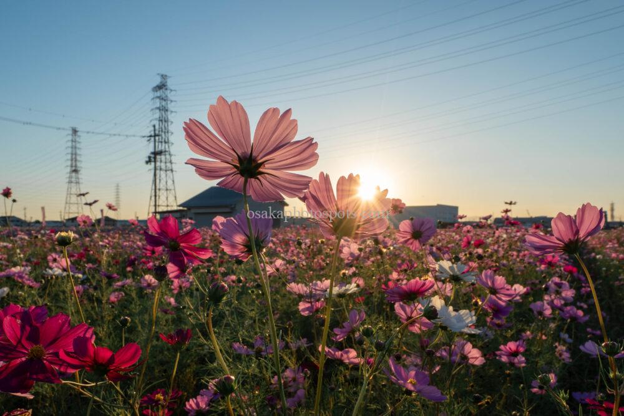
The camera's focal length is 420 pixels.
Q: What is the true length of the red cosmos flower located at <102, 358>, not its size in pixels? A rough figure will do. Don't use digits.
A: six centimetres
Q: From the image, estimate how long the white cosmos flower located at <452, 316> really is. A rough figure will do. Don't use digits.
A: seven centimetres
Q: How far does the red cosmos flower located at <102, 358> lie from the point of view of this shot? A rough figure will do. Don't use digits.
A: thirty-two centimetres
